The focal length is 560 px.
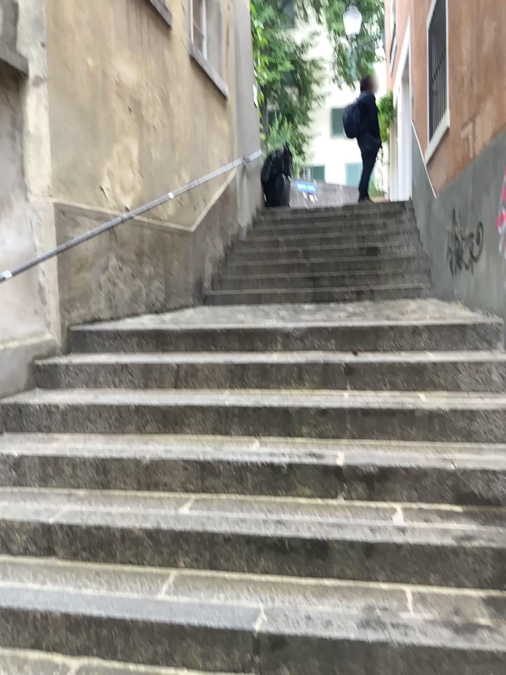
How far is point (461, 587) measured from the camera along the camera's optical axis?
6.10 feet

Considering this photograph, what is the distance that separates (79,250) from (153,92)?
1916 millimetres

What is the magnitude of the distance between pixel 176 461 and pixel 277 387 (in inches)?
26.1

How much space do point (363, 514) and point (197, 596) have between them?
0.67 meters

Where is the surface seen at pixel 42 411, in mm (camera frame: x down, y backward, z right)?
(414, -2871, -1069)

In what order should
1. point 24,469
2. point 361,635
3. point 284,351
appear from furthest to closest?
point 284,351
point 24,469
point 361,635

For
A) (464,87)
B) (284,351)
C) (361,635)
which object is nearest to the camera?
(361,635)

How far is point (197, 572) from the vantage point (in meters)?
2.06

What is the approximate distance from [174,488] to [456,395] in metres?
1.33

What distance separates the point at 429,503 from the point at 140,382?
1.60 m

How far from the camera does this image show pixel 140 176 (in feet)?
14.4

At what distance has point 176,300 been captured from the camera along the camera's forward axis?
470cm

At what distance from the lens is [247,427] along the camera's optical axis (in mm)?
2586

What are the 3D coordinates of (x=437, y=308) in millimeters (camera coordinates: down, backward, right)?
(-129, -3375, 1112)

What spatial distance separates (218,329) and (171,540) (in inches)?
58.1

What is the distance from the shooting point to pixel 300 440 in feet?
8.10

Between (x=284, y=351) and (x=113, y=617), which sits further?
(x=284, y=351)

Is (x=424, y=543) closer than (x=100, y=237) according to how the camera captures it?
Yes

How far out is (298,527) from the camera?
6.73ft

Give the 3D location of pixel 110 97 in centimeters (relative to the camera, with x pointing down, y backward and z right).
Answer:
(-163, -396, -99)

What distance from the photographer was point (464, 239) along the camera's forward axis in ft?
12.5

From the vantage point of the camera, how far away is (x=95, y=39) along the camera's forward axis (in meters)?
3.77
